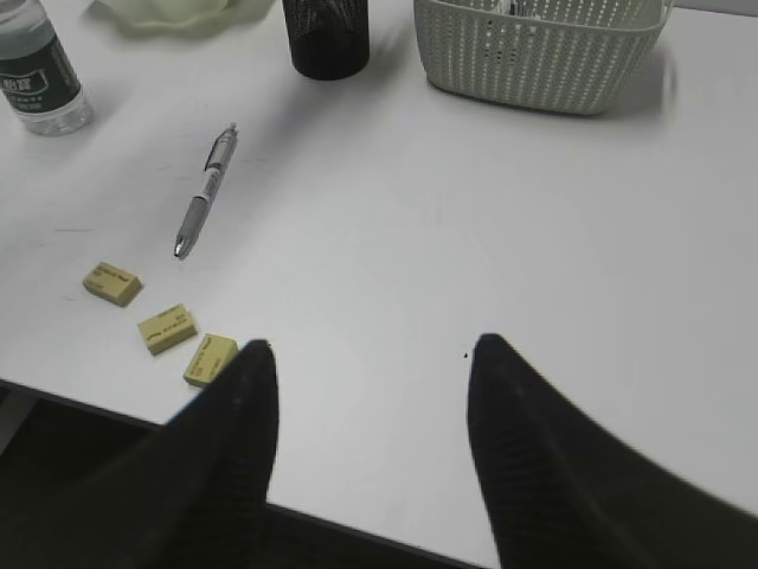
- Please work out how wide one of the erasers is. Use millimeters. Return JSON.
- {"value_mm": 22}
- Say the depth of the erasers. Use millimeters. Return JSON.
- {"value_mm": 367}
